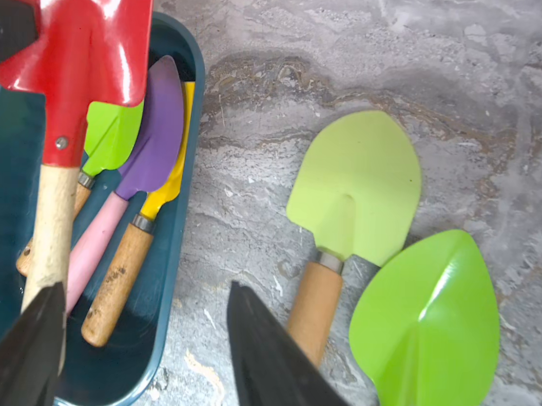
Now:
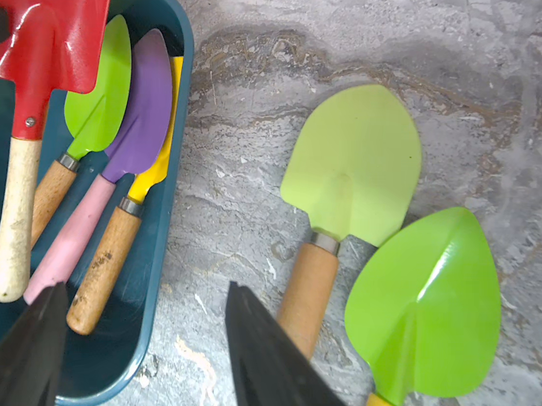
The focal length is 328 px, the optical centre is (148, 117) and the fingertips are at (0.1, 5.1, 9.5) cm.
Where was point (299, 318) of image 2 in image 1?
[305, 334]
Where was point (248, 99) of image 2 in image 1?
[255, 121]
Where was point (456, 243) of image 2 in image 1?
[455, 263]
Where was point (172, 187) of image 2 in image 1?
[184, 204]
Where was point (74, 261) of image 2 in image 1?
[88, 275]
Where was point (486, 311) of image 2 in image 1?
[485, 331]
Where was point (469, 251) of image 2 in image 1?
[468, 272]
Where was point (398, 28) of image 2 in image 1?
[398, 57]
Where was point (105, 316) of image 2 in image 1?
[118, 329]
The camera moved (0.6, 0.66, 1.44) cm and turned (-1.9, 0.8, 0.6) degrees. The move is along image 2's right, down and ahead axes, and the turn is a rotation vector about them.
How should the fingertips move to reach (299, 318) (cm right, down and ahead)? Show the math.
Same point in image 1: (305, 334)
Lens distortion: small
Without the rotation = (305, 334) rotated by (1.9, -0.8, -0.6) degrees = (298, 316)
Shift in y = 316 - 318 = -2 px, too small to triangulate
Depth by eye ≈ 19.2 cm
Right of the camera ≈ 8.9 cm
Down from the camera ≈ 11.0 cm
Offset = (right, down, depth) - fingertips = (8.9, 11.0, 19.2) - (0.1, 5.1, 9.5) = (8.8, 5.9, 9.7) cm
Would closing now pinch that exact spot? no
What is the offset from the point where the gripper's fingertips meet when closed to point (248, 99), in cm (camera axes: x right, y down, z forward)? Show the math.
Same point in image 1: (255, 121)
Lens distortion: small, but non-square pixels can throw off triangulation
Depth by eye ≈ 25.3 cm
Right of the camera = (x - centre x) · depth / focal length = (248 - 148) · 25.3 / 328 = 7.7 cm
Down from the camera = (y - centre y) · depth / focal length = (99 - 117) · 25.3 / 328 = -1.4 cm
Offset = (right, down, depth) - fingertips = (7.7, -1.4, 25.3) - (0.1, 5.1, 9.5) = (7.6, -6.5, 15.8) cm
Would closing now pinch that exact spot? no
